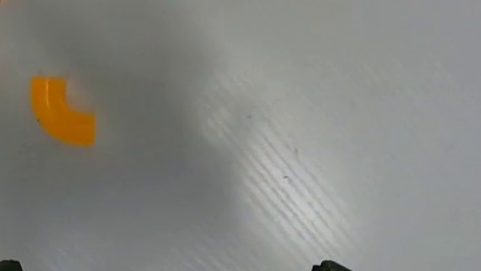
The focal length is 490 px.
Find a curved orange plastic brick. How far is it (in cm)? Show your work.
Position in the image: (70, 126)
Endpoints: (32, 79), (89, 146)
Size in pixels = sqrt((89 - 32)^2 + (146 - 79)^2) = 88 px
True size: about 4.3 cm
Depth = focal length * true size / size in pixels = 490 * 4.3 / 88 = 23.9 cm
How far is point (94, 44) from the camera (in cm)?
24.2
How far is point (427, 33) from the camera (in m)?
0.240
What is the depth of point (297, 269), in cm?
26.8
